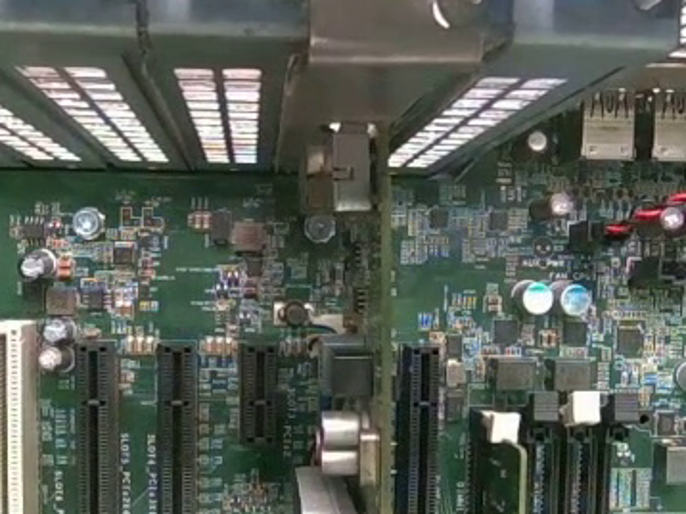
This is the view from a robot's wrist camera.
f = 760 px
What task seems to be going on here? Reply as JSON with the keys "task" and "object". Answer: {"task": "working on or inspecting the inside of a computer", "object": "circuit board"}
Is the green motherboard @ (184,296) out past 0.3 metres from the camera? Return a boolean. Answer: false
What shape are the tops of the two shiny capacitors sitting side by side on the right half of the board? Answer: Round
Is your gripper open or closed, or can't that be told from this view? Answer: Can't tell from this view
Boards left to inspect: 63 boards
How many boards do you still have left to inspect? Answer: 63 boards
